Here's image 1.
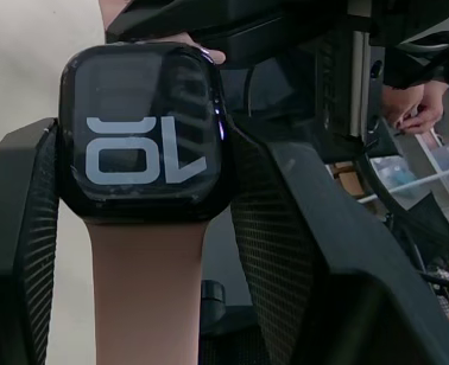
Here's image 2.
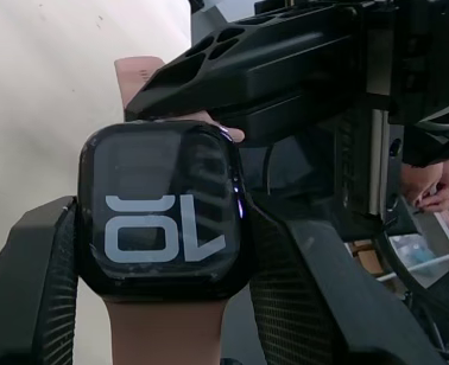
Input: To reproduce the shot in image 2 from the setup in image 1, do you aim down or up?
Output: up
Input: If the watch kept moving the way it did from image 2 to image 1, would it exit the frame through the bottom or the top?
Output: the top
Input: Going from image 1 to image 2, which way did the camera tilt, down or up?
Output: up
